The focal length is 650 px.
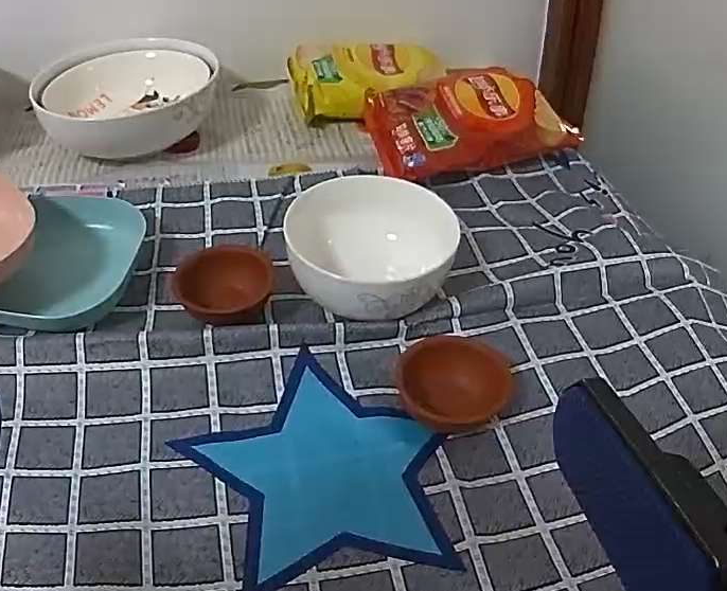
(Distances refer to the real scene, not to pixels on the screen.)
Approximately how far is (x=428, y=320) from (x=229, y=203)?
20.8cm

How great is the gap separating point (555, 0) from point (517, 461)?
0.613m

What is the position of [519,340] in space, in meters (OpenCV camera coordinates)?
(0.110, 0.033, 0.451)

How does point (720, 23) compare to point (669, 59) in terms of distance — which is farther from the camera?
point (669, 59)

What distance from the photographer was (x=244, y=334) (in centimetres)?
42.2

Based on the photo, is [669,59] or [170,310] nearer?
[170,310]

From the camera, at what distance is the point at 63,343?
1.317ft

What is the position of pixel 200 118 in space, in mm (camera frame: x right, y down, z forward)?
(-155, -169, 596)

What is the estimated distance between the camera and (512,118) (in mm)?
582

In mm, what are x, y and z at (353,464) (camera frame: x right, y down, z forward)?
(-4, 99, 375)

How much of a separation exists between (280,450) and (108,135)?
1.108 ft

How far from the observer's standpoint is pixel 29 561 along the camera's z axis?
305mm

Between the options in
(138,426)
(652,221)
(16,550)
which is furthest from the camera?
(652,221)

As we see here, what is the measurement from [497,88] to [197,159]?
29.9 centimetres

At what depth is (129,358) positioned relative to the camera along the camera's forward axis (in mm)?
409

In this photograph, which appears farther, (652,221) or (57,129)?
(652,221)

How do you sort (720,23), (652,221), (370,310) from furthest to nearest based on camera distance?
(652,221), (720,23), (370,310)

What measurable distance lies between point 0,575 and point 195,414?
0.158 meters

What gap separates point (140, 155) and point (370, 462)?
15.30 inches

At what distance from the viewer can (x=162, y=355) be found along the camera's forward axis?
413 mm

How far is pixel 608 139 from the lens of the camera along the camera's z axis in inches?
30.51

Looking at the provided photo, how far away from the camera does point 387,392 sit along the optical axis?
416 millimetres

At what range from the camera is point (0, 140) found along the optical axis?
0.618m
